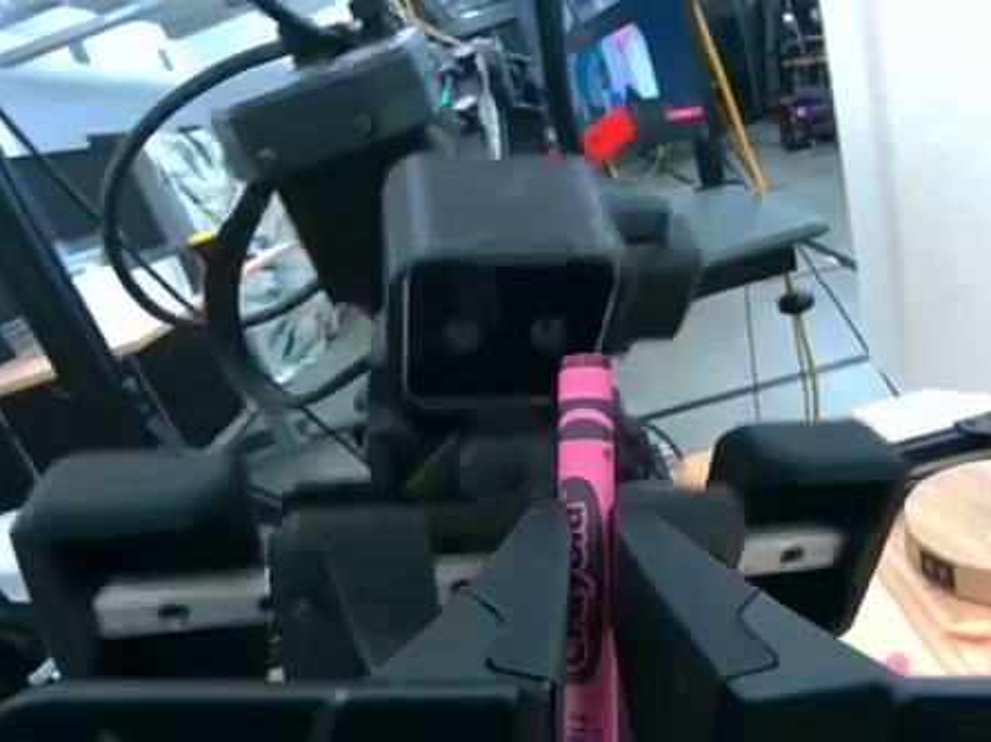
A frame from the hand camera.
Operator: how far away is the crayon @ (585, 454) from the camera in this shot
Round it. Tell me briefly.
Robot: I'd say 10 cm.
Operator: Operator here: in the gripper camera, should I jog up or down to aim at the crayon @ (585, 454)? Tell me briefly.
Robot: In the picture, up.
